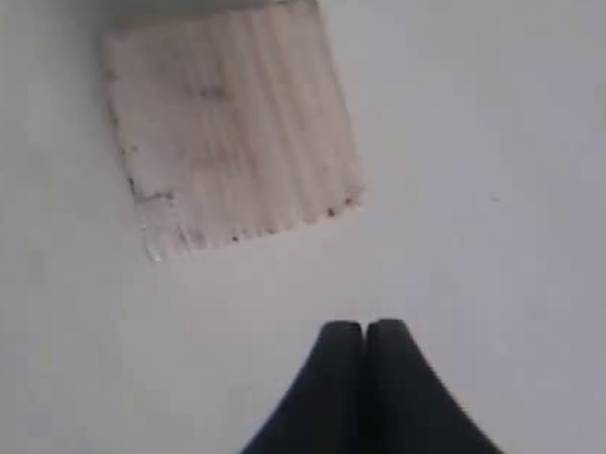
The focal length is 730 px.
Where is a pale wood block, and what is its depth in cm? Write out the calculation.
Pixel: (229, 102)
Endpoints: (122, 150), (342, 97)
Span in the image = √((342 − 122)² + (150 − 97)²) = 226 px
Physical span ≈ 4.7 cm
Depth = focal length × physical span ÷ span in the image = 730 × 4.7 ÷ 226 = 15.2 cm
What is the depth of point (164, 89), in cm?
15.2
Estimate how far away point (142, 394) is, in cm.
19.4
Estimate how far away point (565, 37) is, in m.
0.22
